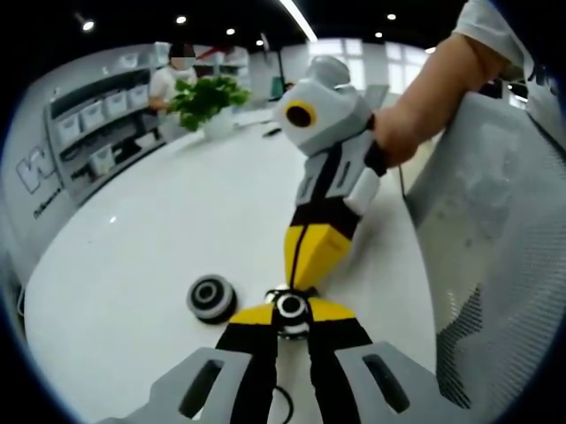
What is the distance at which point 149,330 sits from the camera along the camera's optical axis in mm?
118

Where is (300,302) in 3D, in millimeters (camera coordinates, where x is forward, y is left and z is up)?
(122, -8, -59)

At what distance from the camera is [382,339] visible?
4.10 inches

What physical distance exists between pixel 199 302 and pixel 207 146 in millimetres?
659

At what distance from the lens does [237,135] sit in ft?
2.252

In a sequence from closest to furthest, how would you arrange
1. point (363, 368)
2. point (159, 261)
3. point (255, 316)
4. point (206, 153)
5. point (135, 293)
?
point (363, 368) → point (255, 316) → point (135, 293) → point (159, 261) → point (206, 153)

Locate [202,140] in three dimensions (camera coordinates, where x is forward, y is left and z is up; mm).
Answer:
(780, 411, 371)

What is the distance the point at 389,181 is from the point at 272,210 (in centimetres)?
19.7

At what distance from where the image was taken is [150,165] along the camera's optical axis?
625 mm

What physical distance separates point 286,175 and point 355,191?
220 mm

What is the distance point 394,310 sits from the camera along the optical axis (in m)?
0.120

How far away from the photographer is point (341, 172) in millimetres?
134

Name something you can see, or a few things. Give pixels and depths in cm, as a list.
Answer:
- wheel [290,307]: 12.0 cm

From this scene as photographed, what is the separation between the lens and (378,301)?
5.12 inches

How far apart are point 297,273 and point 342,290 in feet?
0.162

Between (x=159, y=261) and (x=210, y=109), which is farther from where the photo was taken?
(x=210, y=109)

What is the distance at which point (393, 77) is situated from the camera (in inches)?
119.50
